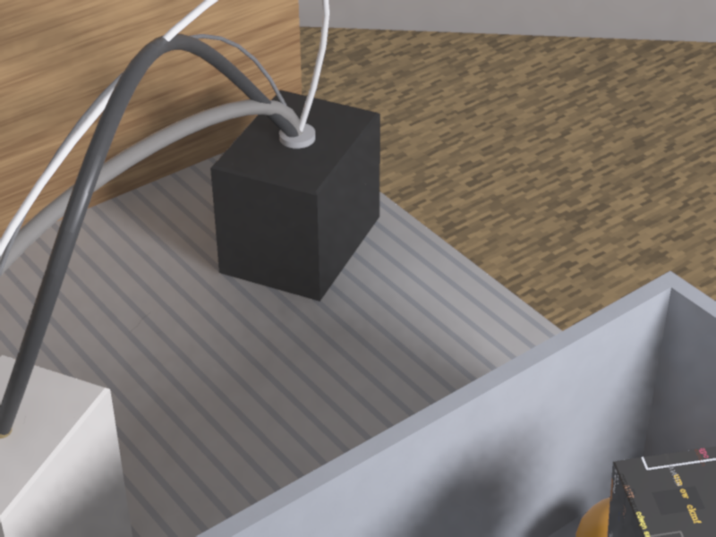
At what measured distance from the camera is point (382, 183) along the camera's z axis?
284.4 cm

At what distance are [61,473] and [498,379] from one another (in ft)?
0.82

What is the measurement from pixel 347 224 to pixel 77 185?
0.44m

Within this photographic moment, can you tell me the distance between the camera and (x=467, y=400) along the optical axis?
2.675 ft

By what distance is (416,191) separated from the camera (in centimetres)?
282.1

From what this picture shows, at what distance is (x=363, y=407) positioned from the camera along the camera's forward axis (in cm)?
105.3

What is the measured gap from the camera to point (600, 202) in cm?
279.2

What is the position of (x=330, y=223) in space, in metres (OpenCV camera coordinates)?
(-0.021, -0.034, 1.118)

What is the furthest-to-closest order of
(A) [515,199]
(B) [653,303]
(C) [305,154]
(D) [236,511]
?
1. (A) [515,199]
2. (C) [305,154]
3. (D) [236,511]
4. (B) [653,303]

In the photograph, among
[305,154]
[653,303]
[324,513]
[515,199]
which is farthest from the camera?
[515,199]

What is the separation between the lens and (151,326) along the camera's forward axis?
1.12 metres

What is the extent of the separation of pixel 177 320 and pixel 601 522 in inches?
15.20

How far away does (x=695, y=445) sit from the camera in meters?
0.93

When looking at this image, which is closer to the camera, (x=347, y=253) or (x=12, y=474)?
(x=12, y=474)

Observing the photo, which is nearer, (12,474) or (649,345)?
(12,474)

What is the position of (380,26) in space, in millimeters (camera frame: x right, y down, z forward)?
(51, -539, 3294)

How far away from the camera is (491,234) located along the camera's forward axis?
107.02 inches

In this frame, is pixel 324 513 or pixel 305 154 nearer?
pixel 324 513

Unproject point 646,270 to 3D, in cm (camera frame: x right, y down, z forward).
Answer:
(51.4, 0.4, 263.3)

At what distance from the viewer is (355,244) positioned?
1185 millimetres

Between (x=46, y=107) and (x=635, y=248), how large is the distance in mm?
1701

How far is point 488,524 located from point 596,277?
1.76 metres

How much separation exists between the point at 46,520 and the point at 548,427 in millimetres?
297
